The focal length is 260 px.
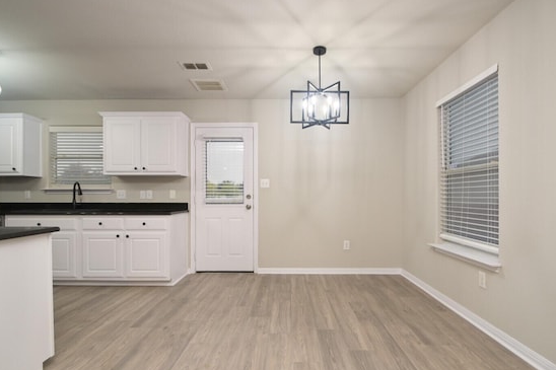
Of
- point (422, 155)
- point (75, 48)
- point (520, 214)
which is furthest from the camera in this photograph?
point (422, 155)

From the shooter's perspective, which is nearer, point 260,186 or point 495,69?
point 495,69

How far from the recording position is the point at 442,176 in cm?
280

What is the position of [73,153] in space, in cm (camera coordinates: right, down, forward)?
(-299, -45, 397)

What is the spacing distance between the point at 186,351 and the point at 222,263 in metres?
1.97

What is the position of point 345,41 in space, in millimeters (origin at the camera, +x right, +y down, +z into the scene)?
(624, -1312, 2420)

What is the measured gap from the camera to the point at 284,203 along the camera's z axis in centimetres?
380

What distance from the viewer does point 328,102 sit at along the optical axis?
90.8 inches

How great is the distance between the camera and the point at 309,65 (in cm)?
288

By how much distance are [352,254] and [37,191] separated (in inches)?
185

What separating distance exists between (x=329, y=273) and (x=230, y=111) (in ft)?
9.06

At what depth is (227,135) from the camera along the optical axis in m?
3.89

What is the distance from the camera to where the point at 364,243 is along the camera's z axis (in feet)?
12.2

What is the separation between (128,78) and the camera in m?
3.26

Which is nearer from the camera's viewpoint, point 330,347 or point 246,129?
point 330,347

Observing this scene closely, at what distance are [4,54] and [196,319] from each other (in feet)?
10.6

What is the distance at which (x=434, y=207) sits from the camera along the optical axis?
2874 mm

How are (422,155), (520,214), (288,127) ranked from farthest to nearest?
(288,127), (422,155), (520,214)

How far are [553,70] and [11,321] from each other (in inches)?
136

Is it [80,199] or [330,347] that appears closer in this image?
[330,347]

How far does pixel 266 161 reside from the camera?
3.84 meters

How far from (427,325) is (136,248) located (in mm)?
3224

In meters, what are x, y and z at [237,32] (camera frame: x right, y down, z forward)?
(-0.34, -1.32, 2.35)
